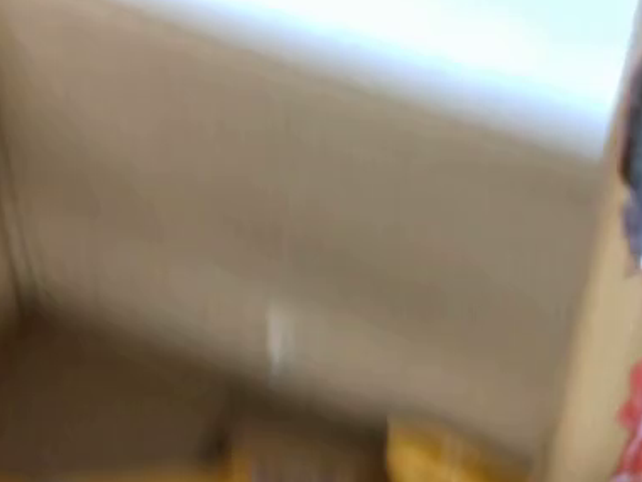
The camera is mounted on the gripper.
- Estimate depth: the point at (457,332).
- 333 mm
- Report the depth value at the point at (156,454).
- 371 mm
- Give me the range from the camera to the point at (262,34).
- 257 mm
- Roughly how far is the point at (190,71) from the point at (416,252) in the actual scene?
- 87 mm
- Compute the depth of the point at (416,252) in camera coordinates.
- 310 mm
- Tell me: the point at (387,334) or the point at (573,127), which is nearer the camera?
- The point at (573,127)
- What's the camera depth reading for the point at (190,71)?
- 274 mm
